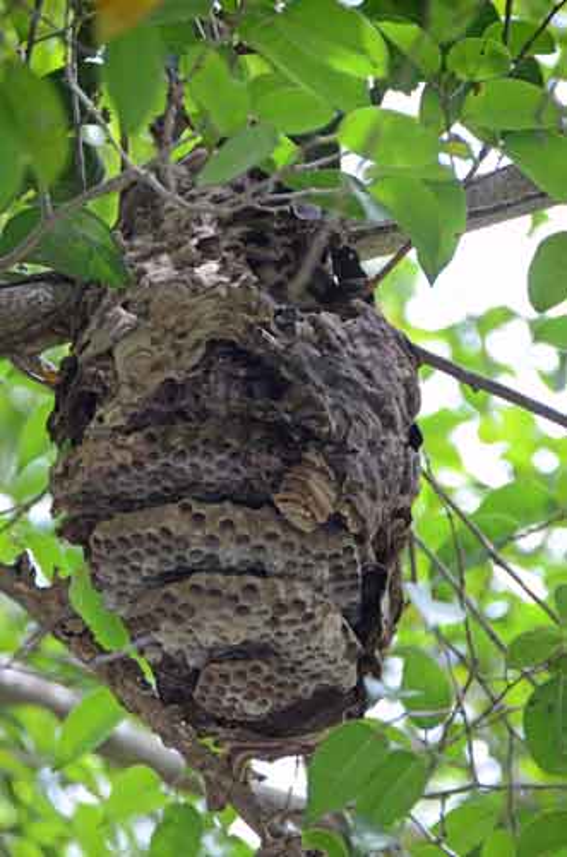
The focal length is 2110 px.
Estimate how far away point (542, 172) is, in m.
1.193
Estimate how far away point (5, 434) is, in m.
1.749
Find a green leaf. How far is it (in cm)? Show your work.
Pixel: (302, 62)
Edge pixels: (244, 21), (365, 103)
Span in pixels = √((365 - 244)² + (103 - 21)²) = 146 px
True span ≈ 7.7 cm
Distance from the camera = focal length × true span / span in pixels = 2110 × 7.7 / 146 = 111.3 cm
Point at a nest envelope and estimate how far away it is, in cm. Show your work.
Pixel: (240, 473)
Edge pixels: (194, 216), (281, 741)
Span in pixels = √((281 - 194)² + (741 - 216)²) = 532 px
True span ≈ 33.7 cm
Distance from the camera = focal length × true span / span in pixels = 2110 × 33.7 / 532 = 133.7 cm
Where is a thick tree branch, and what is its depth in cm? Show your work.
Pixel: (480, 209)
Edge pixels: (355, 245), (537, 187)
Span in pixels = √((537 - 355)² + (245 - 187)²) = 191 px
True span ≈ 13.0 cm
Distance from the camera = focal length × true span / span in pixels = 2110 × 13.0 / 191 = 143.6 cm
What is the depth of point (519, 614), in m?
1.855
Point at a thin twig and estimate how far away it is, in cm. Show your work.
Pixel: (489, 545)
Edge pixels: (423, 472), (557, 623)
Span in pixels = √((557 - 423)² + (623 - 472)²) = 202 px
True span ≈ 14.5 cm
Distance from the camera = focal length × true span / span in pixels = 2110 × 14.5 / 202 = 151.5 cm
